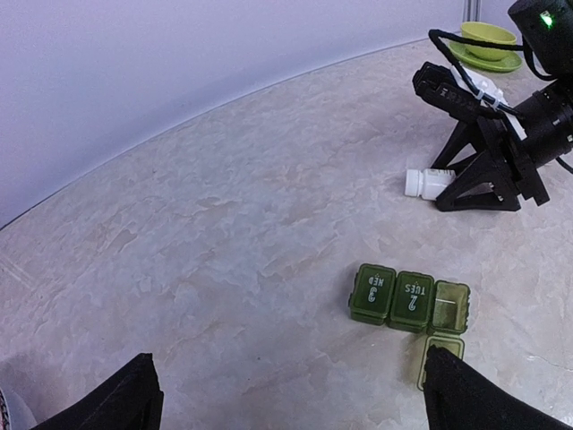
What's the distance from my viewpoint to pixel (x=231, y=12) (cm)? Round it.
Pixel (x=231, y=12) sits 42 cm from the camera.
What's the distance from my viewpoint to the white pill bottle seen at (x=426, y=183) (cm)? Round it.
The white pill bottle seen at (x=426, y=183) sits 28 cm from the camera.
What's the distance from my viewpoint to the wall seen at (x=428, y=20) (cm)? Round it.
The wall seen at (x=428, y=20) sits 56 cm from the camera.
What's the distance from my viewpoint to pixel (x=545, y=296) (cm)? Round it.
Pixel (x=545, y=296) sits 20 cm from the camera.
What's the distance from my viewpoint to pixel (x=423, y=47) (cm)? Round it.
Pixel (x=423, y=47) sits 52 cm from the camera.
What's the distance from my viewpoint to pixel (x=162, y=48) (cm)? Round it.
Pixel (x=162, y=48) sits 41 cm from the camera.
